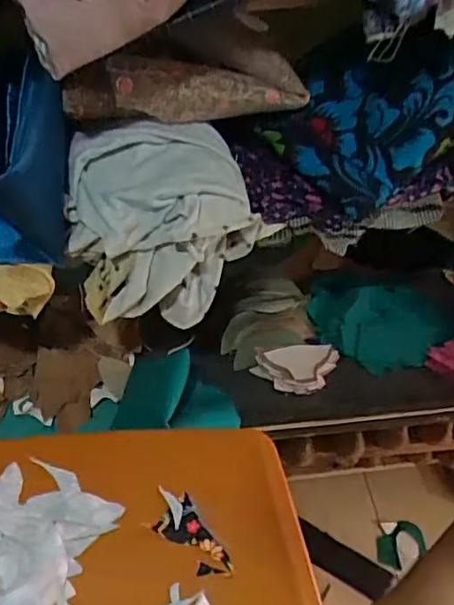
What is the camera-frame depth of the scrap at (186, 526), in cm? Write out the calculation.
Opposite edges: (158, 487), (216, 575)
Actual size across the view ~ 10.0 cm
Apparent size = sqrt((216 - 158)**2 + (575 - 487)**2) = 105 px
Focal length ~ 580 px
Depth = focal length * actual size / apparent size = 580 * 10.0 / 105 = 55.2 cm
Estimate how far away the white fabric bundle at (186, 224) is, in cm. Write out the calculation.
Opposite edges: (69, 226), (281, 226)
Actual size across the view ~ 22.4 cm
Apparent size = 281 - 69 = 212 px
Depth = focal length * actual size / apparent size = 580 * 22.4 / 212 = 61.3 cm
